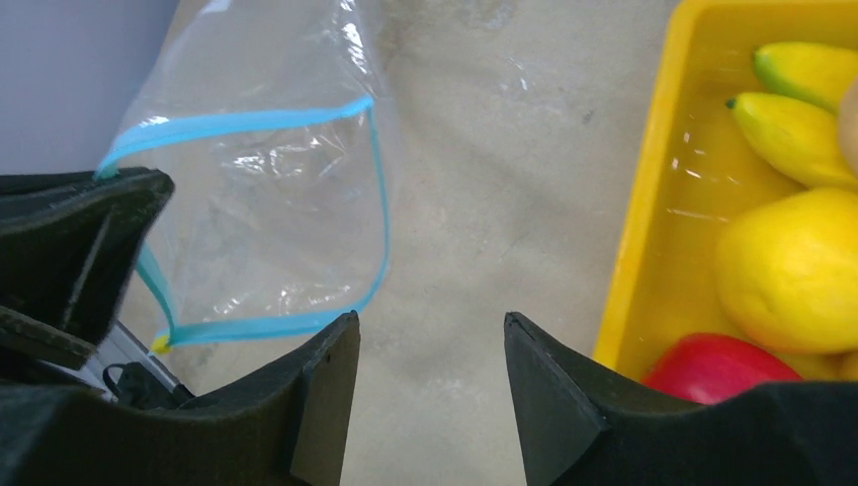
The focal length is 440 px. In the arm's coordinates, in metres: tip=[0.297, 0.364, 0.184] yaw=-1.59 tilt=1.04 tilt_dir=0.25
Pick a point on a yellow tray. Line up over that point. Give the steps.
Yellow tray: pixel (701, 181)
Spot straight below the gripper: (536, 325)
Error right in the image ≈ 0.104 m
Error up in the image ≈ 0.084 m
Image right, in the arm's axes = (cos(yaw), sin(yaw)) = (cos(-1.59), sin(-1.59)) = (-0.019, -1.000)
Image up, in the arm's axes = (-sin(yaw), cos(yaw)) = (1.000, -0.019)
Move = error right · image right + error up · image up = 0.104 · (-0.019, -1.000) + 0.084 · (1.000, -0.019) = (0.082, -0.106) m
Goal = tip + move = (0.297, 0.364) + (0.082, -0.106) = (0.379, 0.258) m
Distance to move = √(0.082² + (-0.106)²) = 0.134 m
Lined up before moving (within 0.02 m)? 0.134 ≥ 0.02, so no
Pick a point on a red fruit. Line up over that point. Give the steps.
Red fruit: pixel (713, 367)
Spot straight below the gripper: (536, 325)
Error right in the image ≈ 0.093 m
Error up in the image ≈ -0.018 m
Image right, in the arm's axes = (cos(yaw), sin(yaw)) = (cos(-1.59), sin(-1.59)) = (-0.019, -1.000)
Image up, in the arm's axes = (-sin(yaw), cos(yaw)) = (1.000, -0.019)
Move = error right · image right + error up · image up = 0.093 · (-0.019, -1.000) + (-0.018) · (1.000, -0.019) = (-0.020, -0.093) m
Goal = tip + move = (0.297, 0.364) + (-0.020, -0.093) = (0.277, 0.271) m
Distance to move = √((-0.020)² + (-0.093)²) = 0.095 m
Lined up before moving (within 0.02 m)? 0.095 ≥ 0.02, so no
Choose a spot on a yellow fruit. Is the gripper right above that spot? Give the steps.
Yellow fruit: pixel (787, 245)
Spot straight below the gripper: (536, 325)
Error right in the image ≈ 0.123 m
Error up in the image ≈ 0.033 m
Image right, in the arm's axes = (cos(yaw), sin(yaw)) = (cos(-1.59), sin(-1.59)) = (-0.019, -1.000)
Image up, in the arm's axes = (-sin(yaw), cos(yaw)) = (1.000, -0.019)
Move = error right · image right + error up · image up = 0.123 · (-0.019, -1.000) + 0.033 · (1.000, -0.019) = (0.031, -0.124) m
Goal = tip + move = (0.297, 0.364) + (0.031, -0.124) = (0.328, 0.240) m
Distance to move = √(0.031² + (-0.124)²) = 0.128 m
Lined up (within 0.02 m)? 0.128 ≥ 0.02, so no
